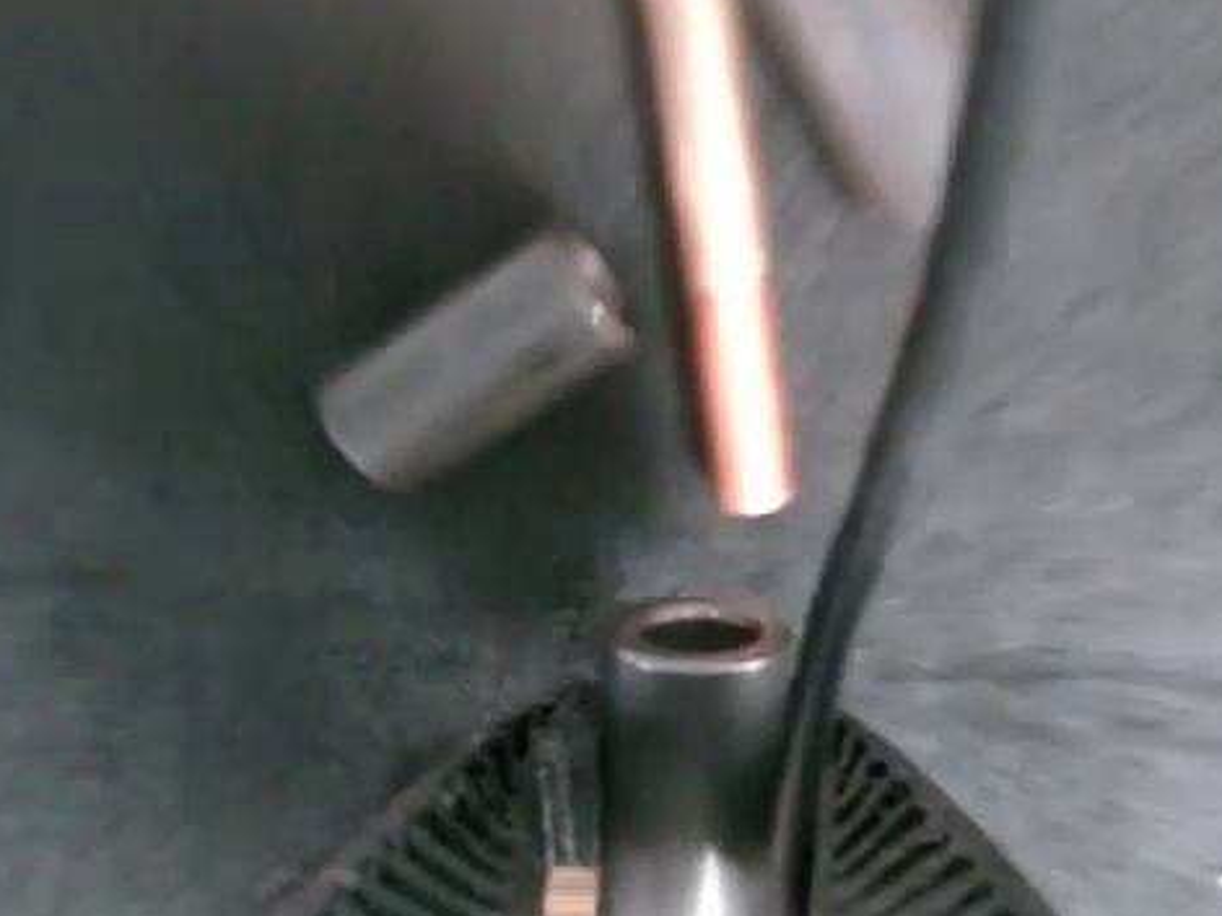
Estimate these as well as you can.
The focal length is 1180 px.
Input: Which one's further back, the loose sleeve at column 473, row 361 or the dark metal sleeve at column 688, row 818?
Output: the loose sleeve
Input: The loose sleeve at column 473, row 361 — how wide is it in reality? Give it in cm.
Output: 1.9 cm
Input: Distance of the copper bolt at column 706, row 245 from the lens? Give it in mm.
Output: 155 mm
